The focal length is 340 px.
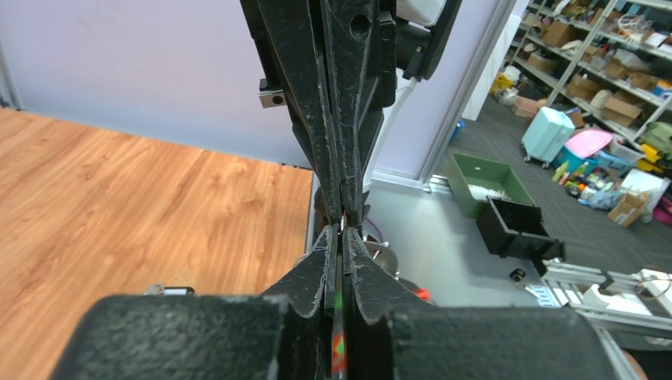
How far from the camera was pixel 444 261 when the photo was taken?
2.292ft

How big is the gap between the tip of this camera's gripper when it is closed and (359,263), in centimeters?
5.0

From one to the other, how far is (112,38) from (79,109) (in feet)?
0.69

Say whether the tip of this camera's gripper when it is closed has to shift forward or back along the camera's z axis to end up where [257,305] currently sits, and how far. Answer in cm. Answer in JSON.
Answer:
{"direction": "back", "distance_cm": 11.6}

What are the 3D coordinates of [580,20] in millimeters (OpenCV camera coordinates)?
(3123, -2261, 4438)

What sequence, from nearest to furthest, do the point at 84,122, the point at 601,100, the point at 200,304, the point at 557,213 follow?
the point at 200,304 < the point at 84,122 < the point at 557,213 < the point at 601,100

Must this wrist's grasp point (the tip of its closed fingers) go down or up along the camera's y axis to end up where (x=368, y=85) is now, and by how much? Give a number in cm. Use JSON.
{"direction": "up", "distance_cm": 7.0}

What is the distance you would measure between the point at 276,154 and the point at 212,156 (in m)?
0.17

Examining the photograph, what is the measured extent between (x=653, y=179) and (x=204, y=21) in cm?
385.7

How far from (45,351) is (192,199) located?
319mm

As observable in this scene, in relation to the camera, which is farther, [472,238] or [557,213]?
[557,213]

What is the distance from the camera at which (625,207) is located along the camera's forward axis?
287.9 centimetres

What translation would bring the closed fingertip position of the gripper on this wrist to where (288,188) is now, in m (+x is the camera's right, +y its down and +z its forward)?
(-0.117, -0.027, 0.613)

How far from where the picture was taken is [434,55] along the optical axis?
0.47 m

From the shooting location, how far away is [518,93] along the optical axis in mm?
4773

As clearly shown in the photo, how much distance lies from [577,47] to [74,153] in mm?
5498

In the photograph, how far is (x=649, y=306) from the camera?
732 millimetres

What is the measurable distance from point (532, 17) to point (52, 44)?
21.289 feet

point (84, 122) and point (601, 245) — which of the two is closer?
point (84, 122)

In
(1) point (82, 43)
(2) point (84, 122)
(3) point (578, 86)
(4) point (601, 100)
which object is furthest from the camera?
(3) point (578, 86)

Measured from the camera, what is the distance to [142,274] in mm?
508

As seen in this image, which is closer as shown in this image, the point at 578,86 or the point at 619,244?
the point at 619,244

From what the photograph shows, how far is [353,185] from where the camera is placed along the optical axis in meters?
0.14

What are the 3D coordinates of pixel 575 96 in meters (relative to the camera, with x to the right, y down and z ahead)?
(2.917, -1.214, 4.234)

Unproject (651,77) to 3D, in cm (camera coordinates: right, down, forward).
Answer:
(325.4, -122.5, 357.2)

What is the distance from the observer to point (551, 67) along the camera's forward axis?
4.79 m

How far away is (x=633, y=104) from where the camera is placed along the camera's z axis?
367.7 centimetres
